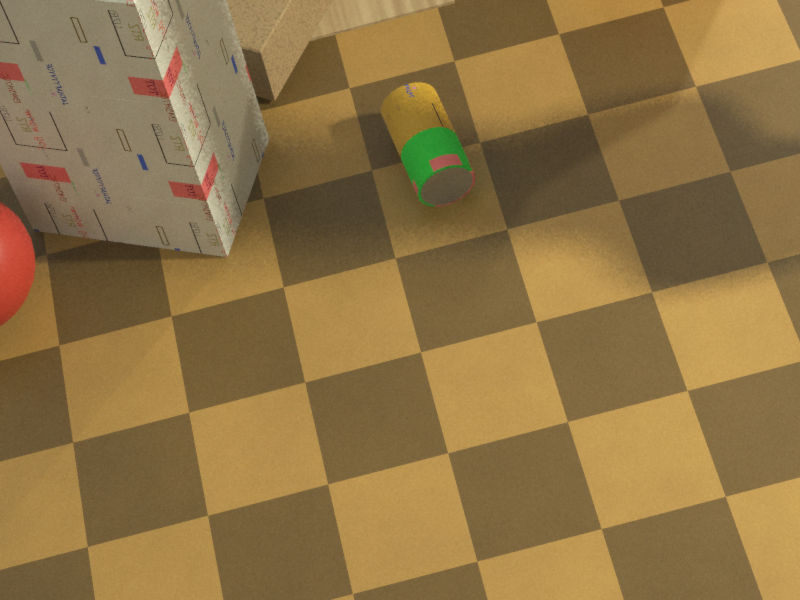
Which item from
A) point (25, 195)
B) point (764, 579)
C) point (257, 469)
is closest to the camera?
point (764, 579)

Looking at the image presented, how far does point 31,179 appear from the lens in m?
0.81

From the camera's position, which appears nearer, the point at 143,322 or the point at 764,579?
the point at 764,579

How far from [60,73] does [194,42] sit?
0.176 ft

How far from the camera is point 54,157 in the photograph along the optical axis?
2.613ft

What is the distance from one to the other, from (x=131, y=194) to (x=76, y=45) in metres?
0.10

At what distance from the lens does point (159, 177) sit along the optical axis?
31.08 inches

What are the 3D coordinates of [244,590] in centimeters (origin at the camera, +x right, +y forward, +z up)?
(-6.0, 74.2, -11.2)

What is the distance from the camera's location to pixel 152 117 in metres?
0.75

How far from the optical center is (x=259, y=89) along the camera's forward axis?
86.9cm

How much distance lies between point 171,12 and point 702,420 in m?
0.26

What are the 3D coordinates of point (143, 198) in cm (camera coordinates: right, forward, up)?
(-10.7, 80.6, 4.2)

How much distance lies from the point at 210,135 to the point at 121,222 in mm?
66

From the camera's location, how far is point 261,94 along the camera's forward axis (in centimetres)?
87.2

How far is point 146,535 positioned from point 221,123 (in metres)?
0.17

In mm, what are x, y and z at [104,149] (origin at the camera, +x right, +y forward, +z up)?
(-120, 782, 61)

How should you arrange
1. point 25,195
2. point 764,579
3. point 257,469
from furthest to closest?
1. point 25,195
2. point 257,469
3. point 764,579

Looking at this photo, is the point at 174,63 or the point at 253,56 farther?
the point at 253,56

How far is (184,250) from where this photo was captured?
83.3 cm

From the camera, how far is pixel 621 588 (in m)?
0.72

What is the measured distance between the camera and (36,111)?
0.77m

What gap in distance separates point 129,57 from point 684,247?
0.797 ft

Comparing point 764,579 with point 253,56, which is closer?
point 764,579
